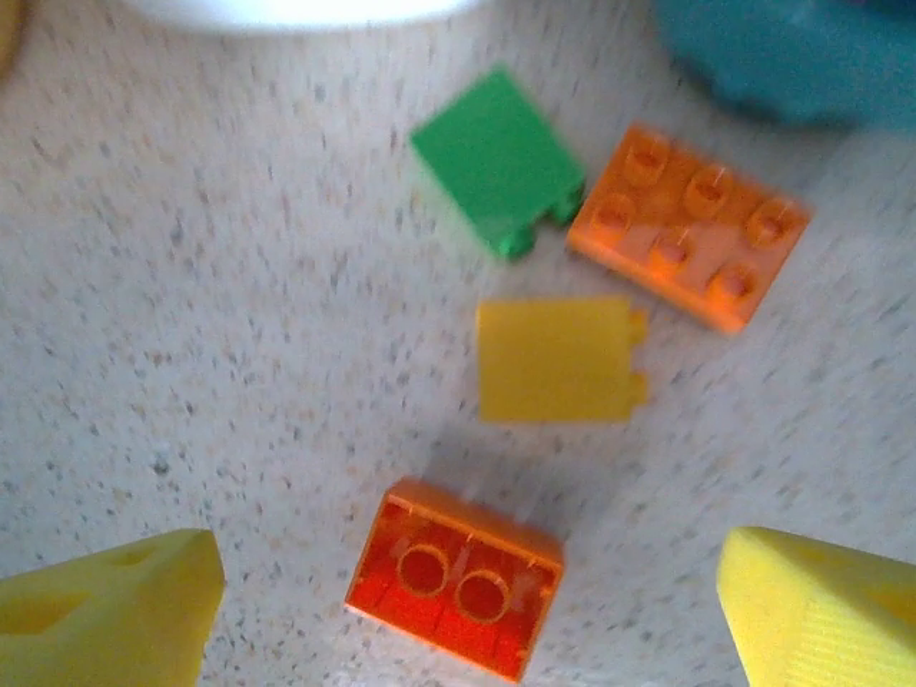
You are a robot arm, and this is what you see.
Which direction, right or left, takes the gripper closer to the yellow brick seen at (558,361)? right
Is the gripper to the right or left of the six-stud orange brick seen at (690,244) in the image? left
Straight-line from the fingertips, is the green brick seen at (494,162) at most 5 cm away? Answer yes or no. No
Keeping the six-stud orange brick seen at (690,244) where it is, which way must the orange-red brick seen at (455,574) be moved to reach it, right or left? right
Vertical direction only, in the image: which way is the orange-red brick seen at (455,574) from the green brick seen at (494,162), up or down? down
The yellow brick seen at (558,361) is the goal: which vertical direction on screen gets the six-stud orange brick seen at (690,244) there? down
